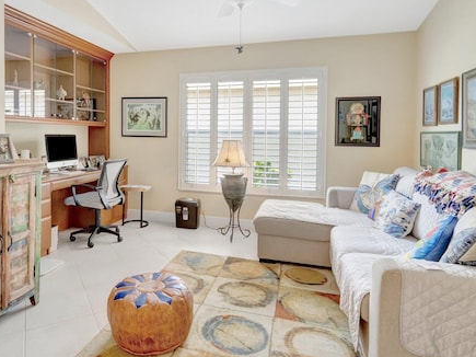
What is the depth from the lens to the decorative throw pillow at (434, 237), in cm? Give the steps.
Edge pixels: (455, 215), (418, 259)
Real size parallel to the image plane: about 31.8 cm
Size in the image = sqrt((455 - 418)^2 + (259 - 215)^2) = 57 px
Focal length: about 320 px
Distance = focal length * real size / size in the image = 320 * 31.8 / 57 = 178.5 cm
